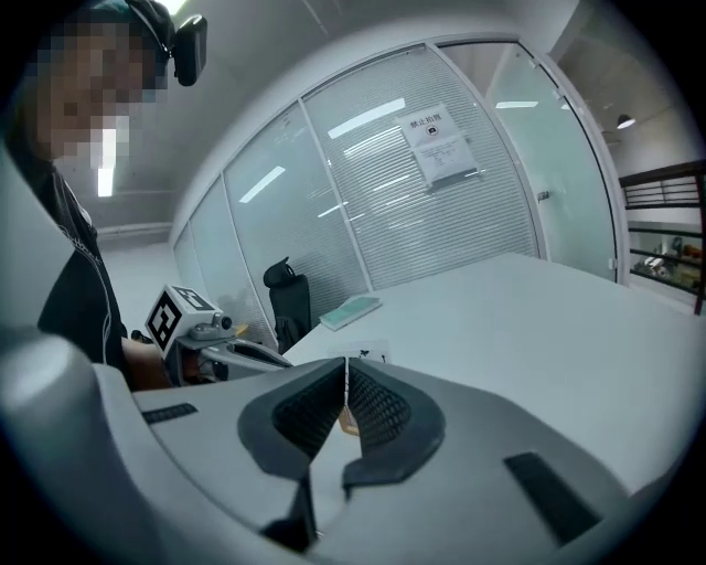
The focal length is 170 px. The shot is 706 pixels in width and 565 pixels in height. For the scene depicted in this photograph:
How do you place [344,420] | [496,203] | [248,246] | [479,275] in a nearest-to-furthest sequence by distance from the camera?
1. [344,420]
2. [479,275]
3. [496,203]
4. [248,246]

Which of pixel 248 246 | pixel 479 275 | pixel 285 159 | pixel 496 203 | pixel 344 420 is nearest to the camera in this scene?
pixel 344 420

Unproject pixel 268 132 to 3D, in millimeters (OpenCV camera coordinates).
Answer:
(-744, -1311, 1111)

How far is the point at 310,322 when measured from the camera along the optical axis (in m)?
1.010

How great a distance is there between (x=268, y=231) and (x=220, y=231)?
2.825 ft

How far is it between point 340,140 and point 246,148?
1063 mm

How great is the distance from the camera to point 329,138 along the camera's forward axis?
961 mm

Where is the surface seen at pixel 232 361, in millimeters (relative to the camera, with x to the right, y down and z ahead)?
(-131, 90, 148)

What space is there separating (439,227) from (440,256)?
0.165 metres

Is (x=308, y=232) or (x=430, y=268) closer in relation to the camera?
(x=430, y=268)

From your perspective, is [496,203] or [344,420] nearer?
[344,420]

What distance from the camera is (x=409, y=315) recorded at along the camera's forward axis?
54.7 cm

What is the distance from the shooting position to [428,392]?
62 mm

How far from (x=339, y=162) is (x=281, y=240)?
0.736m

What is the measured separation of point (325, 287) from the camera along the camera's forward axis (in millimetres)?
1234

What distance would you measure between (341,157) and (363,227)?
0.514 m

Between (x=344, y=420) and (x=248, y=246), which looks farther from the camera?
(x=248, y=246)

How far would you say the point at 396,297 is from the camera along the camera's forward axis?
2.541 ft

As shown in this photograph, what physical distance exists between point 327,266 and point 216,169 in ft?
6.189

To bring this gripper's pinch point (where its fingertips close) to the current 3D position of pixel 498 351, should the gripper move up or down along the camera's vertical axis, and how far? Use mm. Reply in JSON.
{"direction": "down", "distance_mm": 83}

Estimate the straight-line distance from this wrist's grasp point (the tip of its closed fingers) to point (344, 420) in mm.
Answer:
177

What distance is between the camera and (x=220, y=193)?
4.850 ft

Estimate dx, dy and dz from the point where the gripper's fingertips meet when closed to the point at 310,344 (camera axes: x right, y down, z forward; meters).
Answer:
(-0.149, 0.198, 0.491)

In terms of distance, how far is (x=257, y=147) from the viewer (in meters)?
1.182

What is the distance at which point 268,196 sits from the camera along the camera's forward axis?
4.075 feet

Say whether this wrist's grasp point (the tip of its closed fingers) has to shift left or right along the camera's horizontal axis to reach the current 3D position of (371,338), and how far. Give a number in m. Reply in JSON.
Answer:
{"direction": "right", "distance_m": 0.068}

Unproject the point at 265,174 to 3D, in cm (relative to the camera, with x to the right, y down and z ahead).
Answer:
(-74.8, -90.3, 121.1)
